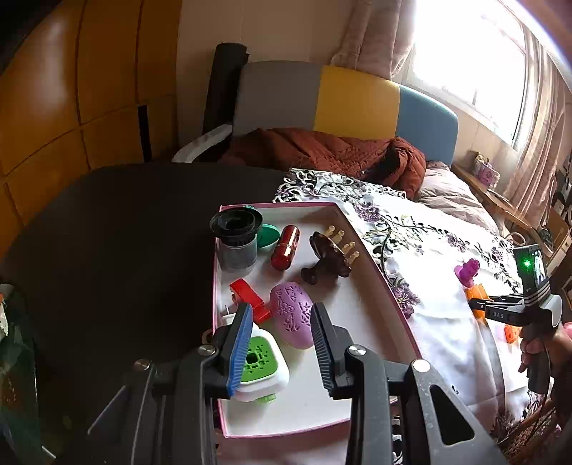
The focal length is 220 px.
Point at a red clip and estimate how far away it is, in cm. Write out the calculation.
Pixel: (250, 295)
Endpoints: (236, 280), (265, 319)
Size in pixels = √((265 - 236)² + (319 - 280)²) = 49 px
True size ≈ 4.8 cm
Depth = focal length · true size / size in pixels = 220 · 4.8 / 49 = 21.6 cm
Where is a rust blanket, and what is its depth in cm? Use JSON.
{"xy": [322, 154], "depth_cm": 71.0}
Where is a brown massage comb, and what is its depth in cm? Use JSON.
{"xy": [329, 258], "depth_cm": 24.1}
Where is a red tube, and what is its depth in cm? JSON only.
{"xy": [285, 247], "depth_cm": 27.3}
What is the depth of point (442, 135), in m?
0.77
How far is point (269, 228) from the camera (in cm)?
28.3
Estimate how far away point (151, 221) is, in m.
0.33
